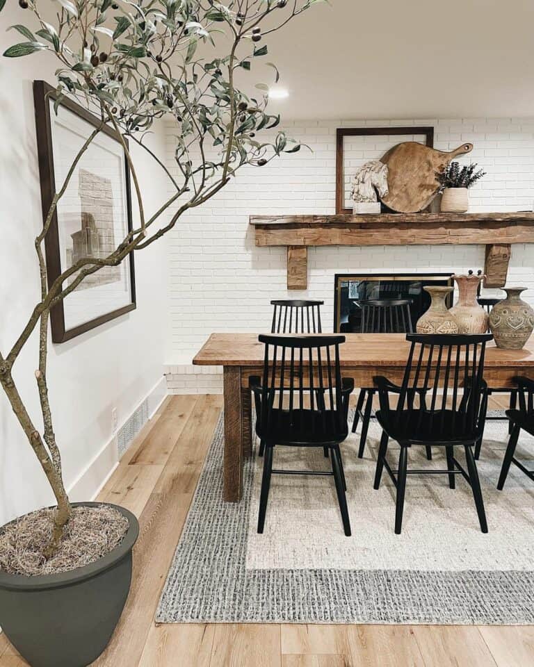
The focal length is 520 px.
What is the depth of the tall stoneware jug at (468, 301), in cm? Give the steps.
Edge pixels: (465, 274), (470, 334)
True size ≈ 32.0 cm
Size in pixels = √((470 - 465)² + (334 - 274)²) = 60 px
Distance = focal length · true size / size in pixels = 520 · 32.0 / 60 = 277.3 cm
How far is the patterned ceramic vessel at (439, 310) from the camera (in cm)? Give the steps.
Edge pixels: (437, 285), (437, 334)
True size ≈ 25.4 cm
Size in pixels = 334 - 285 = 49 px
Distance = focal length · true size / size in pixels = 520 · 25.4 / 49 = 269.6 cm
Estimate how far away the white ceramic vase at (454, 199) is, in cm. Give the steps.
Edge pixels: (440, 201), (468, 200)
True size ≈ 23.3 cm
Size in pixels = √((468 - 440)² + (201 - 200)²) = 28 px
Distance = focal length · true size / size in pixels = 520 · 23.3 / 28 = 432.7 cm
